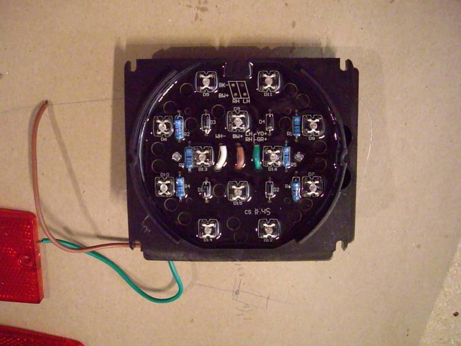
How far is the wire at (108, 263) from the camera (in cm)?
21.1
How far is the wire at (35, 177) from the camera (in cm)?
20.1
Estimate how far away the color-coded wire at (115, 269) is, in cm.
21.1
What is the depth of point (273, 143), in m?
0.175
